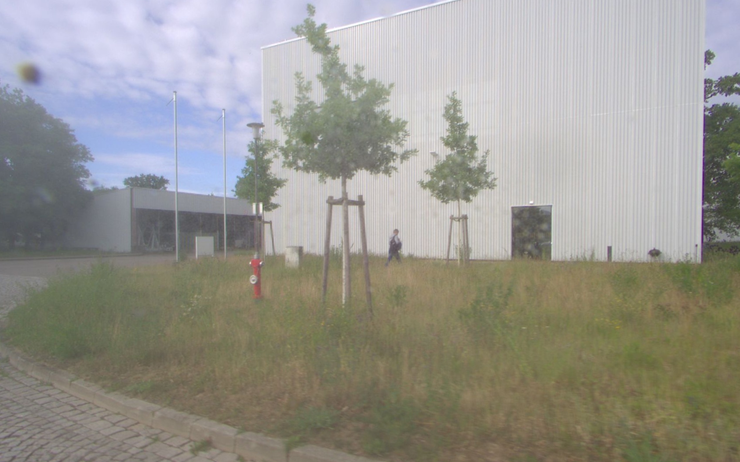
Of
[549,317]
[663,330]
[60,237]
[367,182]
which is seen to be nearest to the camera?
[663,330]

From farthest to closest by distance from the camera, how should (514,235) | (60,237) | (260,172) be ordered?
1. (60,237)
2. (514,235)
3. (260,172)

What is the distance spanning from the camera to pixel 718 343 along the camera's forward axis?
206 inches

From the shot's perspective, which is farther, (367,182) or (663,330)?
(367,182)

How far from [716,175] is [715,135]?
8.00 meters

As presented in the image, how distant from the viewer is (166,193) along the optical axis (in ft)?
132

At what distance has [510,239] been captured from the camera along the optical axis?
23686 millimetres

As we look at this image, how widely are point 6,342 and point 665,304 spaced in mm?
11272

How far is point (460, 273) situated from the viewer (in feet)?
42.9

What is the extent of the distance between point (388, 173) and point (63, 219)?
41.7 metres

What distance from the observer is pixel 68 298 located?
713 cm

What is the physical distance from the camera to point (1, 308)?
994 centimetres

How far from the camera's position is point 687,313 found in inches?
267

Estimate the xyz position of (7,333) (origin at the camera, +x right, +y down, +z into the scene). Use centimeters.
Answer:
(-564, 153, 649)

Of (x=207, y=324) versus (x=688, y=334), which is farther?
(x=207, y=324)

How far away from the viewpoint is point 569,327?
19.1 ft

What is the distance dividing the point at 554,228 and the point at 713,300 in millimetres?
14732

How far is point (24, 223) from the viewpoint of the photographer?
36443mm

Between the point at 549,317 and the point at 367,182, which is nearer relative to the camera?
the point at 549,317

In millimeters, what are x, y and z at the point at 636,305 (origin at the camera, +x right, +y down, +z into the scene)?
(4792, 1304, 7885)

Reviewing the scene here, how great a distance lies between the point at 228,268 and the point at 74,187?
31162 mm

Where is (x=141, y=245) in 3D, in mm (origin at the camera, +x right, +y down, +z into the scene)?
(-19664, 1210, 36533)

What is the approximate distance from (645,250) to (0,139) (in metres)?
40.6
